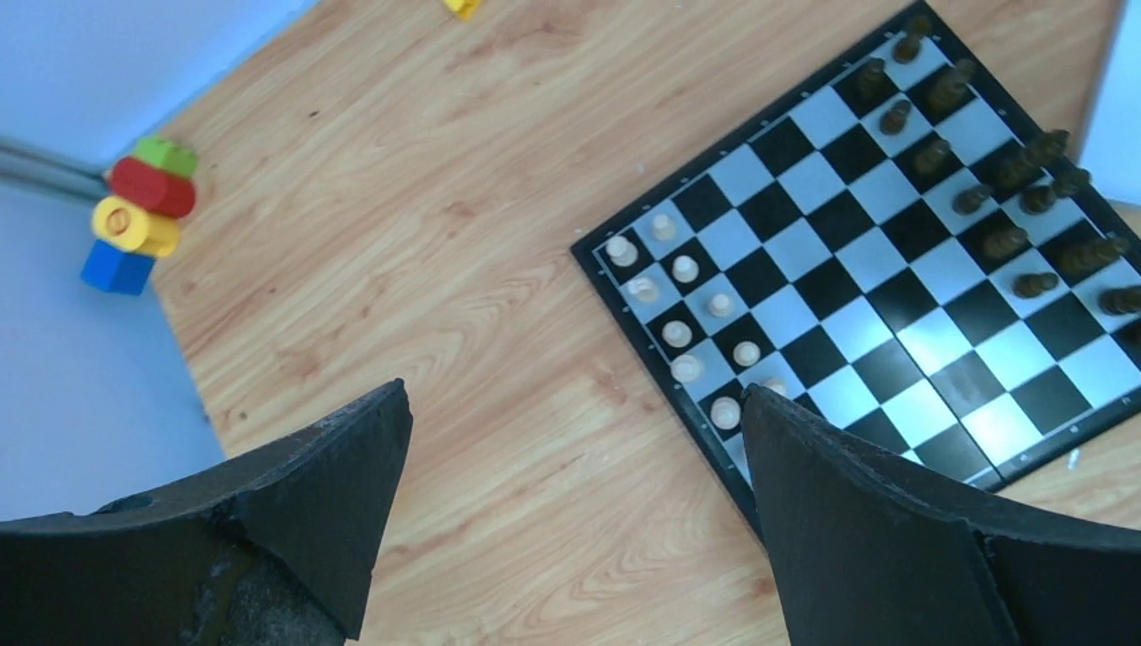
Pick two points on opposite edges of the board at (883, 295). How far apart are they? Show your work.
Actual span: about 27.7 cm
Edges: (756, 115), (1013, 479)
Span in pixels = sqrt((1013 - 756)^2 + (479 - 115)^2) = 446 px
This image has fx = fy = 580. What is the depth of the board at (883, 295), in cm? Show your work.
Depth = focal length * actual span / span in pixels = 580 * 27.7 / 446 = 36.0 cm
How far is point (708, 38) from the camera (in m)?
0.422
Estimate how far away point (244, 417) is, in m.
0.495
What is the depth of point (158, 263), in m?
0.528
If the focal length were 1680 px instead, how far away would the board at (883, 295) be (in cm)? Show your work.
Depth = focal length * actual span / span in pixels = 1680 * 27.7 / 446 = 104.3 cm
